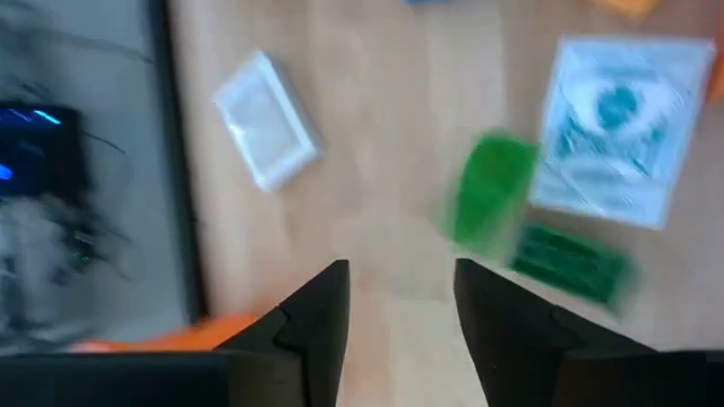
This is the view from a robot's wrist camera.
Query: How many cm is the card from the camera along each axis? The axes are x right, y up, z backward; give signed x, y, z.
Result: 13.2, 4.2, -18.9
